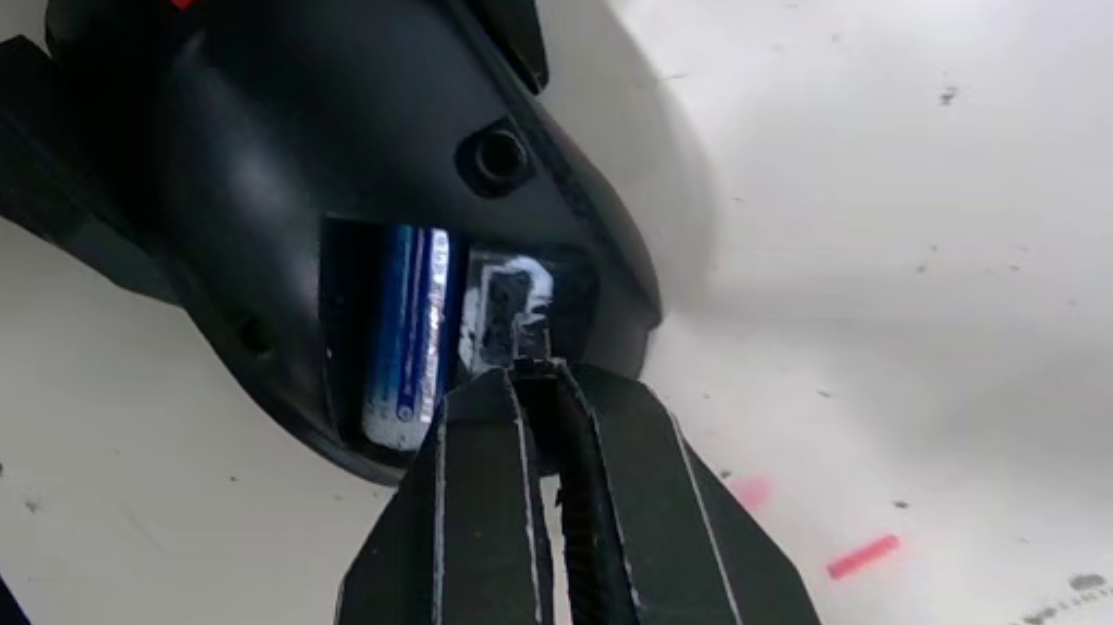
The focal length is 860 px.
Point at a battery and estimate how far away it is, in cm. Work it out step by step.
Pixel: (408, 380)
Edge pixels: (398, 450), (429, 230)
Span in pixels = √((429 - 398)² + (450 - 230)²) = 222 px
Physical span ≈ 3.3 cm
Distance from the camera = focal length × physical span / span in pixels = 860 × 3.3 / 222 = 12.8 cm
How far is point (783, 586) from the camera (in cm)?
6.4
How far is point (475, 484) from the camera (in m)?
0.071
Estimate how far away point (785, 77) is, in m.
0.132
